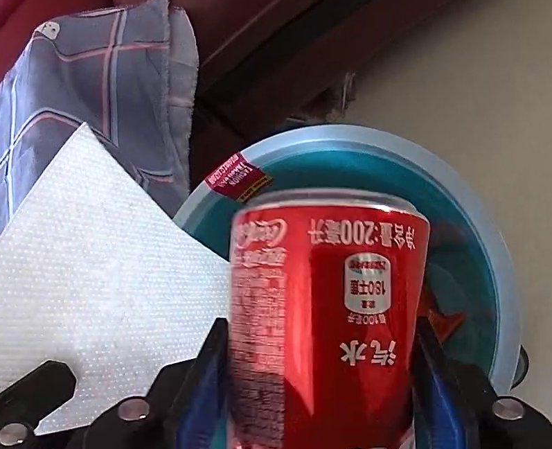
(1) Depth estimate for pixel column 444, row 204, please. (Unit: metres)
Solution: 0.223 metres.
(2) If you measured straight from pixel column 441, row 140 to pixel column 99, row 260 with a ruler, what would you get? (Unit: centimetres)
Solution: 61.1 centimetres.
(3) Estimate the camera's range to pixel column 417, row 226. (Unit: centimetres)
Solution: 9.8 centimetres.
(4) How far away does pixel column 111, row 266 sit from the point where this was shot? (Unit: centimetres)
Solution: 17.5 centimetres.
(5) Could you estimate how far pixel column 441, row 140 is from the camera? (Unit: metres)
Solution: 0.652 metres.
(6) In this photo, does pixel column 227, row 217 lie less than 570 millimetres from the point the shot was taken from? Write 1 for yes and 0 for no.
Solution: 1
